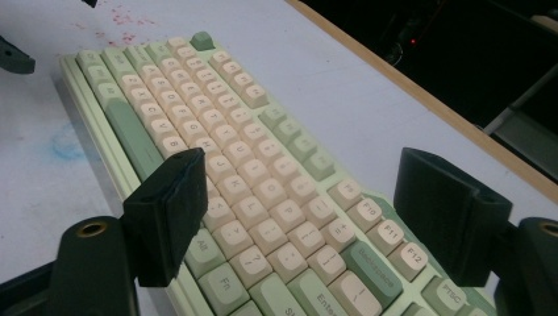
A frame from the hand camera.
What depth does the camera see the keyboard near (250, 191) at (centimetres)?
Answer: The keyboard near (250, 191) sits about 19 centimetres away.
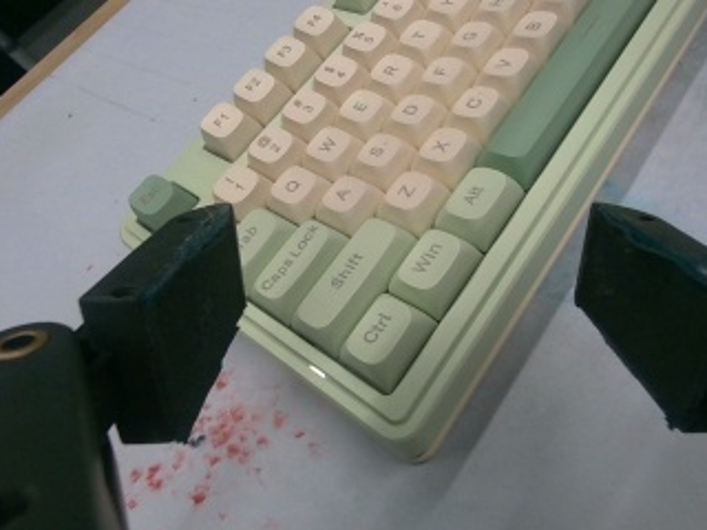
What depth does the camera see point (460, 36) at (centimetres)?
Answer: Point (460, 36) sits about 17 centimetres away.
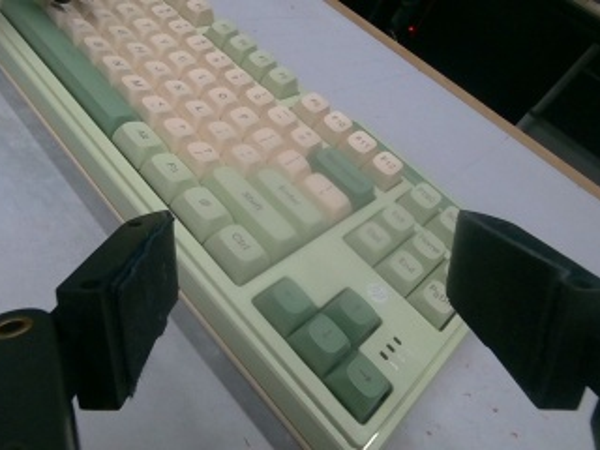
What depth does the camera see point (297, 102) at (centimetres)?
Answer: Point (297, 102) sits about 24 centimetres away.
